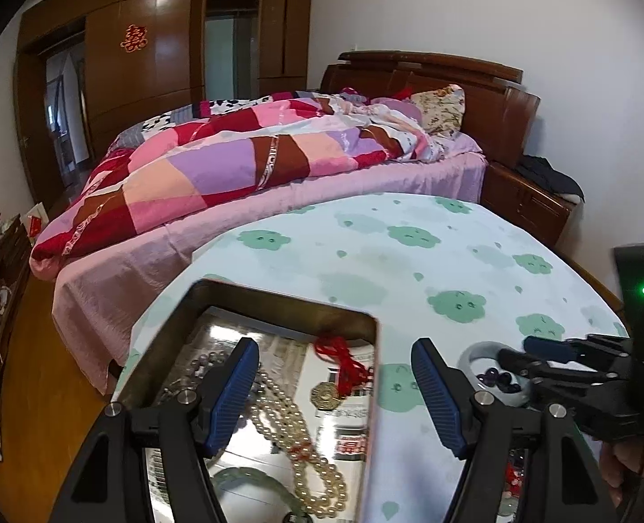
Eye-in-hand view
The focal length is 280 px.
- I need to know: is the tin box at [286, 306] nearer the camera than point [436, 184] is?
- Yes
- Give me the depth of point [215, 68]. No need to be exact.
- About 283 cm.
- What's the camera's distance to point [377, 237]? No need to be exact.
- Estimated at 34 cm.
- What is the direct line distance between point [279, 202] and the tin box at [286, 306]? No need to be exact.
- 61 cm
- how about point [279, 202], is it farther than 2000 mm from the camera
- No
